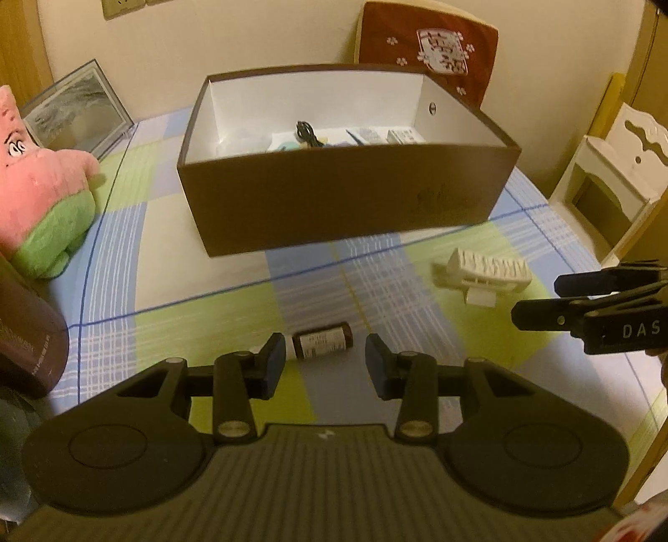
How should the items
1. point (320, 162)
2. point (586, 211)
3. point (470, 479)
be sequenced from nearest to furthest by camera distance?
point (470, 479), point (320, 162), point (586, 211)

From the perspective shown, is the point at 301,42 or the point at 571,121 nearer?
the point at 301,42

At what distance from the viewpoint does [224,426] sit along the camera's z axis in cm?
6.1

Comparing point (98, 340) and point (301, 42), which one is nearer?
point (98, 340)

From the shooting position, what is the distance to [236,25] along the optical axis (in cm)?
44.2

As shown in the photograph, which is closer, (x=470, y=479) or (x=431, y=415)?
(x=470, y=479)

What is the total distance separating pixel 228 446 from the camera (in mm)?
54

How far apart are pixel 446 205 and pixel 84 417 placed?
1.144 feet

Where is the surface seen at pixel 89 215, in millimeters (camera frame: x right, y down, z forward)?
(-300, -63, 307)

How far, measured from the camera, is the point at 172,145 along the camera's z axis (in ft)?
1.473

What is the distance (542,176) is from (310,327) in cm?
148.2

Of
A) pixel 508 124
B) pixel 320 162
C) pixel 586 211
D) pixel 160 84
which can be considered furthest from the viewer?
pixel 586 211

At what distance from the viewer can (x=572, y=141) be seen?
1053 millimetres

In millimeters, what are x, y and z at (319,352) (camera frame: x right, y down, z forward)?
(-5, 70, 244)

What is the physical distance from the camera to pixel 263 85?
1.290 feet

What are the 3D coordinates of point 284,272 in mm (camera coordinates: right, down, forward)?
(-41, 8, 309)

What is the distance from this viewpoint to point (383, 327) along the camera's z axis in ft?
0.909

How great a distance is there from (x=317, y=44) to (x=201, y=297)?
0.554 m

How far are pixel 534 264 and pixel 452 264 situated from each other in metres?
0.150

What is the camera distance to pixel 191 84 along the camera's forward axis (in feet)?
1.658

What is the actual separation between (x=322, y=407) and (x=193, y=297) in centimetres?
16.1

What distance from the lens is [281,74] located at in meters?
0.384

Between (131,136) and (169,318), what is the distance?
42.4cm
